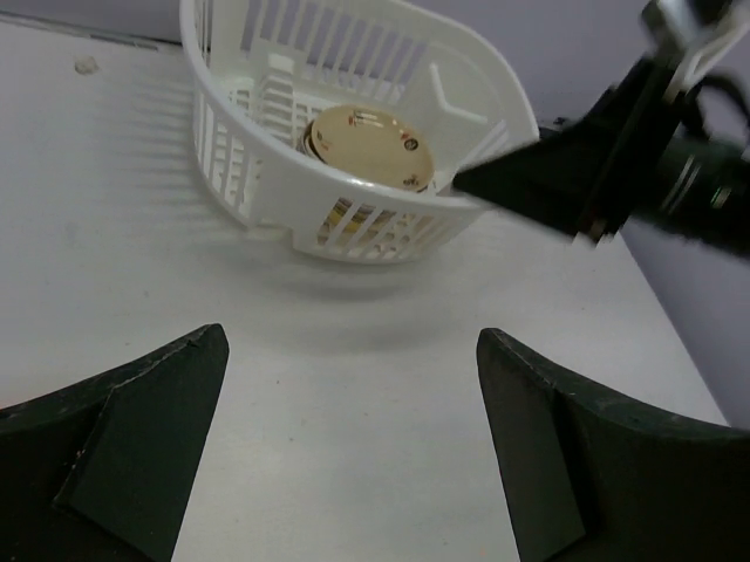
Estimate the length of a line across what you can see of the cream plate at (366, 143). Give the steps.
Real span: about 15.8 cm
Edges: (313, 120), (433, 171)
Apparent span = sqrt((433 - 313)^2 + (171 - 120)^2) = 130 px
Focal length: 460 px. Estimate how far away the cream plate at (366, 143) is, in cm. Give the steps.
Depth = focal length * real span / apparent span = 460 * 15.8 / 130 = 55.9 cm
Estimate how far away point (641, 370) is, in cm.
66.6
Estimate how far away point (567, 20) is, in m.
0.747
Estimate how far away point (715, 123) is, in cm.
73.7
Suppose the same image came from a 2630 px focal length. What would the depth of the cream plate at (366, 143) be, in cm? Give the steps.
Depth = focal length * real span / apparent span = 2630 * 15.8 / 130 = 319.6 cm
